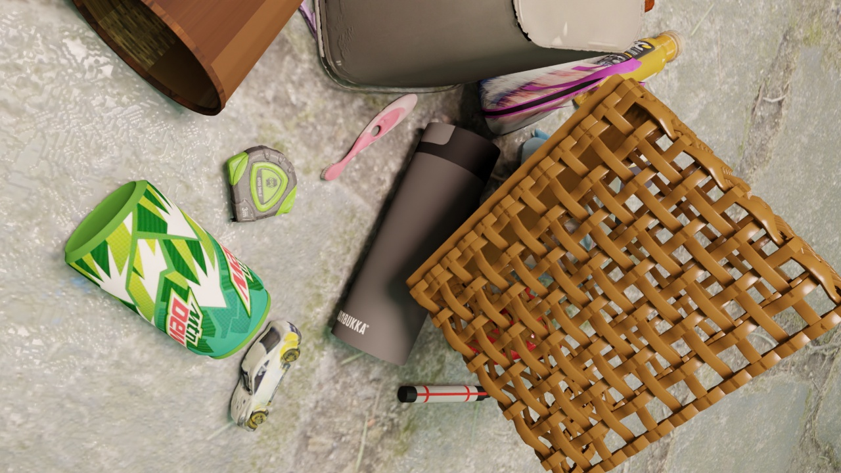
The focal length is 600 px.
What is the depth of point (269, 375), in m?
0.547
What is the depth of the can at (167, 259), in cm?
48.5
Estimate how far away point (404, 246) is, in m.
0.577
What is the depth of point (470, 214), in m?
0.691
